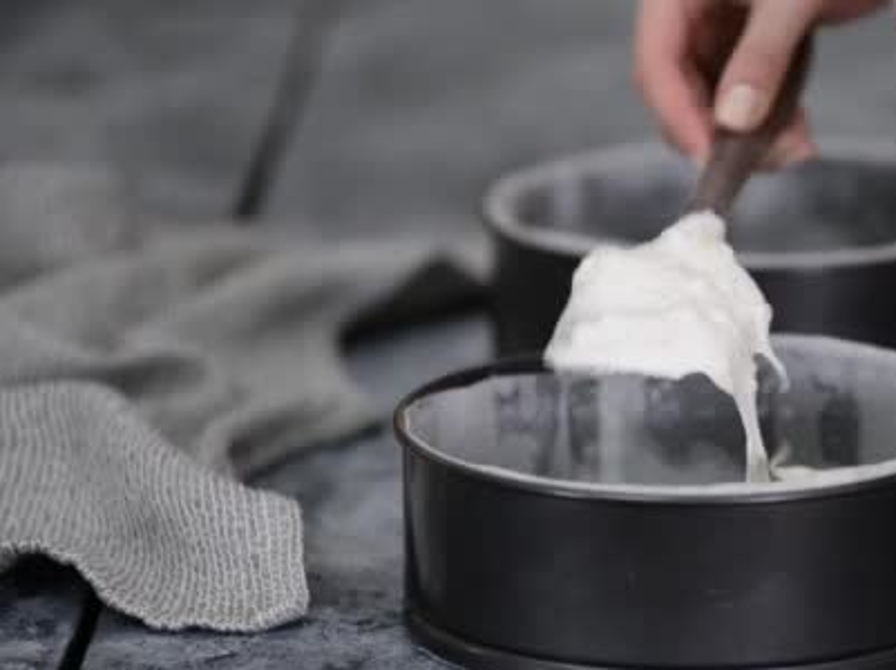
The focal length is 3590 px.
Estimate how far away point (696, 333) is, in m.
1.14
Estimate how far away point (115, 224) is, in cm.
148.1
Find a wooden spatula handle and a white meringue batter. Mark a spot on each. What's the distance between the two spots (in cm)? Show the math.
Wooden spatula handle: at (749, 144), depth ≈ 124.4 cm
White meringue batter: at (671, 318), depth ≈ 113.7 cm
Offset across the image ≈ 6.8 cm
Depth offset = 124.4 - 113.7 = 10.7 cm
Total distance = √(offset across the image² + depth offset²) = √(6.8² + 10.7²) = 12.7 cm
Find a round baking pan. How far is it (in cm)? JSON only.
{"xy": [682, 532], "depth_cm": 107.6}
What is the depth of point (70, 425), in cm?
127.4
